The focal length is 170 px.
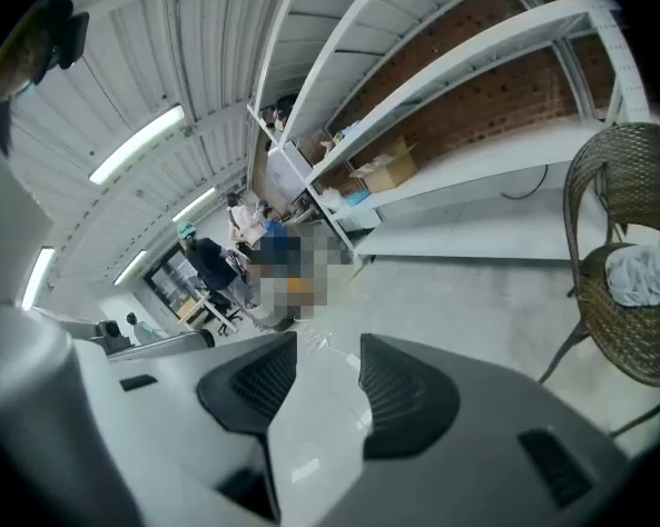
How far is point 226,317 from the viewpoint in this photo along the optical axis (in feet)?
8.92

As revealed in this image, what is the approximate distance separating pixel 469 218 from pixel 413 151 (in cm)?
73.2

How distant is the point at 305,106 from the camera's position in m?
0.85

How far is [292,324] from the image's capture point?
1648 millimetres

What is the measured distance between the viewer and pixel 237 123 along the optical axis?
223.7 cm

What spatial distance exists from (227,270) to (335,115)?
1990mm

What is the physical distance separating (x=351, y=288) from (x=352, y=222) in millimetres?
1302

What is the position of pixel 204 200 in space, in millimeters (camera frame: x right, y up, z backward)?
(-3209, 1570, -3366)

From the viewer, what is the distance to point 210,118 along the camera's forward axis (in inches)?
61.94

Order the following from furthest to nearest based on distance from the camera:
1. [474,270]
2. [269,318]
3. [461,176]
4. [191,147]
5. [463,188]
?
[191,147], [269,318], [463,188], [474,270], [461,176]

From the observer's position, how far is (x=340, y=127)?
1430 mm

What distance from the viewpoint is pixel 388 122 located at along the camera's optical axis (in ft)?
3.09

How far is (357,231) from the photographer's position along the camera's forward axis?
2585 mm

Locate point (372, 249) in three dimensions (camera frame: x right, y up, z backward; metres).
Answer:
(0.400, 0.130, -1.518)

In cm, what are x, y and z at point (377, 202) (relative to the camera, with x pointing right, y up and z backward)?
(32.4, 40.5, -103.4)

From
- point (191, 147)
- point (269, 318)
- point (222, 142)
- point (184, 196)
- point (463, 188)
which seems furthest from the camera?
point (184, 196)

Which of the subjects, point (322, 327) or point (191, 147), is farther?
point (191, 147)

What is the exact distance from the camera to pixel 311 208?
2688mm

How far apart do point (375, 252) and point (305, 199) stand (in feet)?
6.65

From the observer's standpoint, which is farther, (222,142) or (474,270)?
(222,142)

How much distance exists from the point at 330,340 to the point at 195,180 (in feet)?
14.38

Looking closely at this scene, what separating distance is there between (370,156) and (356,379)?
1904 millimetres

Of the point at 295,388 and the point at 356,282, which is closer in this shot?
the point at 295,388
